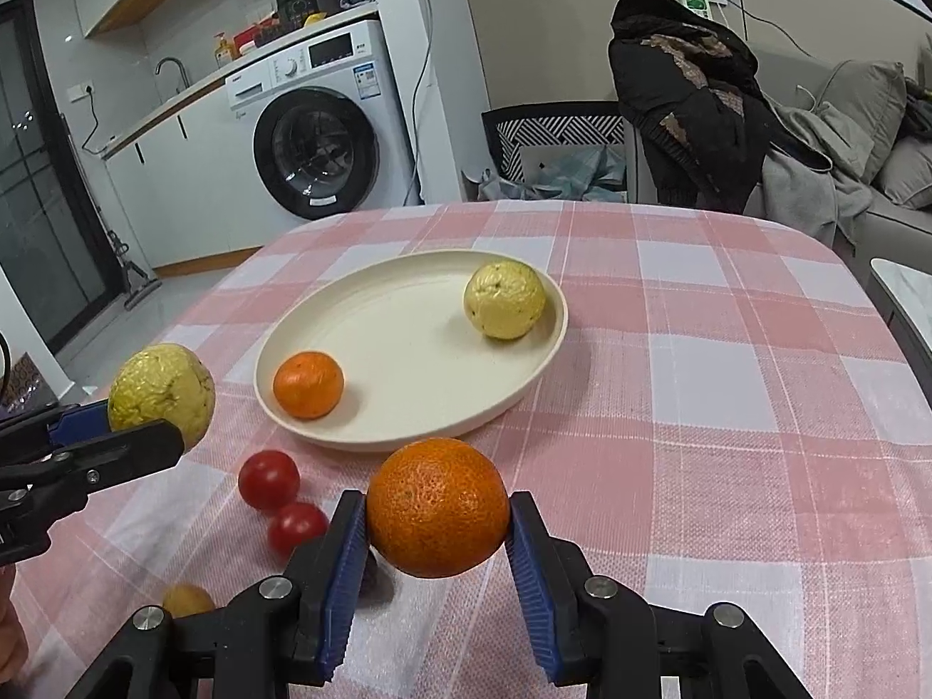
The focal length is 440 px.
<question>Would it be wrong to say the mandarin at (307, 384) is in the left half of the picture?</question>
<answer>no</answer>
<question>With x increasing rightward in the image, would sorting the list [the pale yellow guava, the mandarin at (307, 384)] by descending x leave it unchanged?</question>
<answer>yes</answer>
